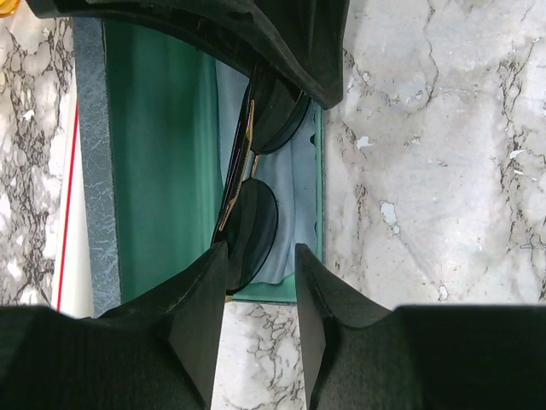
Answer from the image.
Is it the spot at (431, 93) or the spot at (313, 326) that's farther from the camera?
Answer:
The spot at (431, 93).
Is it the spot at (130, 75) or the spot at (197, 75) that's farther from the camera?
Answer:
The spot at (197, 75).
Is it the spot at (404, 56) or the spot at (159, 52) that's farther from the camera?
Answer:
The spot at (404, 56).
